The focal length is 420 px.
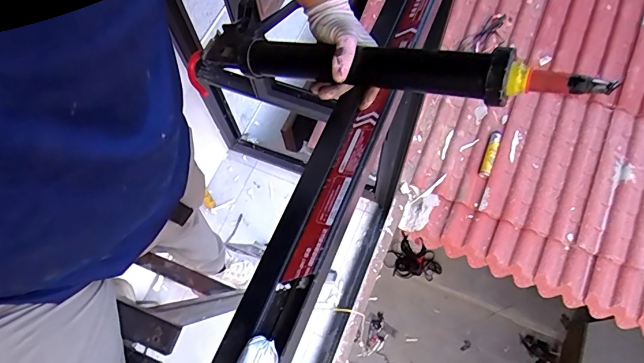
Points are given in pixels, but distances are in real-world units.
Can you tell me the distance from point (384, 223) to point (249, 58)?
7.274 feet

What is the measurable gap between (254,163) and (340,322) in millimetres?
1220

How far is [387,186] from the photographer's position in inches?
100.94

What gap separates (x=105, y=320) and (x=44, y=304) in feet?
0.259

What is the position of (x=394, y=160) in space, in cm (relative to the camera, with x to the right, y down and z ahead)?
(37.8, -10.6, 216.0)

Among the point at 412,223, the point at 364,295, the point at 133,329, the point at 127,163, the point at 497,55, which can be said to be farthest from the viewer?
the point at 412,223

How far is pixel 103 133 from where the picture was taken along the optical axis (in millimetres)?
308

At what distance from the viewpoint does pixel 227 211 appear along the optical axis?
2790mm

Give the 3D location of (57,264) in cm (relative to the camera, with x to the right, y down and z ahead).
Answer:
(-24.4, 7.6, 38.6)

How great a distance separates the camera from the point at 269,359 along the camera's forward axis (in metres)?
0.443

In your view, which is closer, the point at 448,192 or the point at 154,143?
the point at 154,143

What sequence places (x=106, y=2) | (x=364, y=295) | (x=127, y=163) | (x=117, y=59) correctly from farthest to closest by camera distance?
(x=364, y=295) > (x=127, y=163) > (x=117, y=59) > (x=106, y=2)

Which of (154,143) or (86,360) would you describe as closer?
(154,143)

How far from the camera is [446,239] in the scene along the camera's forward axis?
2.801 metres

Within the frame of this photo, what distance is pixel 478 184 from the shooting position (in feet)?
9.179

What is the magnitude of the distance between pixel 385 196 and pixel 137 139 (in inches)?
93.42

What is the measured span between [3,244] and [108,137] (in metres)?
0.110

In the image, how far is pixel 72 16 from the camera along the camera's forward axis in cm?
23.2

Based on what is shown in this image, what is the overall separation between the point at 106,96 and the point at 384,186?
234.4cm

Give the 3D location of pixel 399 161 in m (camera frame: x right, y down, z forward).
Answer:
(0.396, -0.102, 2.145)

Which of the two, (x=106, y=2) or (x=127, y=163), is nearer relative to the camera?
(x=106, y=2)

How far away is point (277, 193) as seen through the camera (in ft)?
9.301

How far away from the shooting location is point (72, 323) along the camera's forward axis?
1.587 feet
